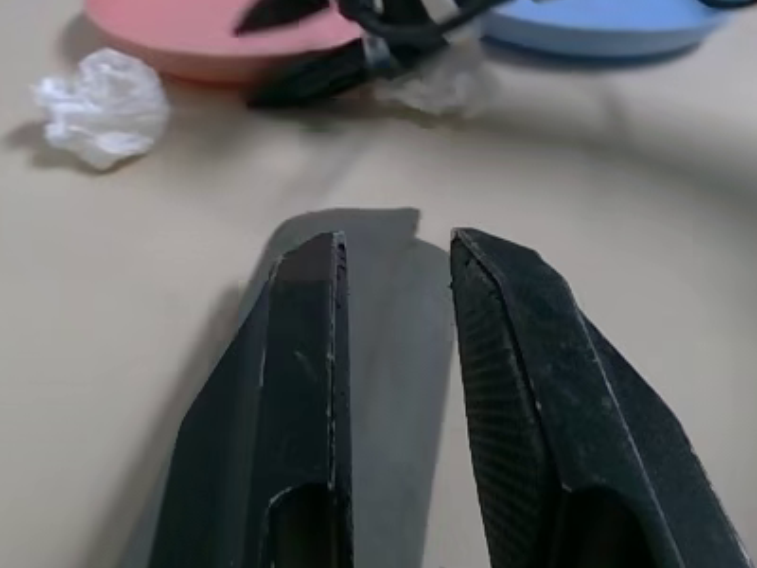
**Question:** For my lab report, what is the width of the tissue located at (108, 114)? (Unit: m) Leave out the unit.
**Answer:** 0.05

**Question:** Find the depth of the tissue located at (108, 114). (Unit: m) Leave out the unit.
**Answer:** 0.33

